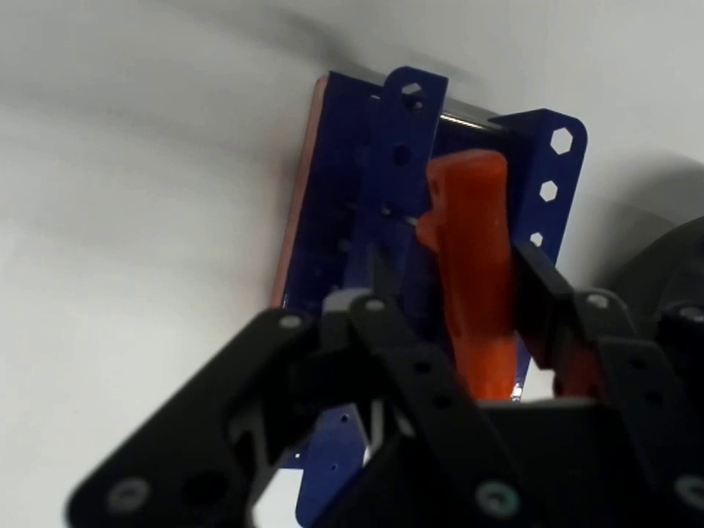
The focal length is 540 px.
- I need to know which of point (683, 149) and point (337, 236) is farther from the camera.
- Point (683, 149)
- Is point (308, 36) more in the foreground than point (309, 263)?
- No
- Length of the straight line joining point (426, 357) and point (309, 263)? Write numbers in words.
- Fifteen centimetres
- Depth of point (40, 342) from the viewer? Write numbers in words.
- Twenty-seven centimetres
